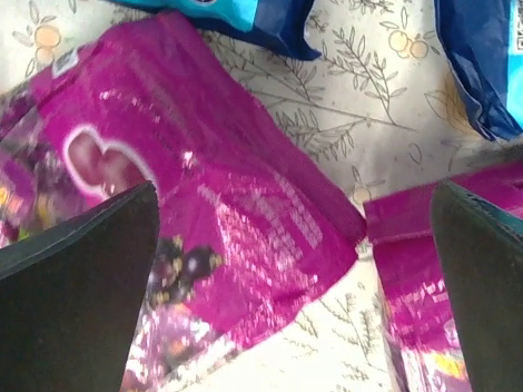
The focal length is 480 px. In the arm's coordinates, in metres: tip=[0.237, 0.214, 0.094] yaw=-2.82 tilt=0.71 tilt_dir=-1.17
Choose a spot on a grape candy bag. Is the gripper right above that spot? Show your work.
Grape candy bag: pixel (136, 114)
Where the gripper would land: (304, 155)
Gap right in the image ≈ -0.056 m
Gap up in the image ≈ 0.022 m
Image right, in the arm's axes = (cos(yaw), sin(yaw)) = (cos(-2.82), sin(-2.82)) = (-0.949, -0.316)
Image up, in the arm's axes = (-sin(yaw), cos(yaw)) = (0.316, -0.949)
Move = gap right * image right + gap up * image up = -0.056 * (-0.949, -0.316) + 0.022 * (0.316, -0.949) = (0.060, -0.003) m
Target = tip + move = (0.237, 0.214) + (0.060, -0.003) = (0.297, 0.211) m
Distance to move = sqrt(0.060^2 + (-0.003)^2) = 0.060 m
Lined up (within 0.02 m)? 0.060 >= 0.02, so no
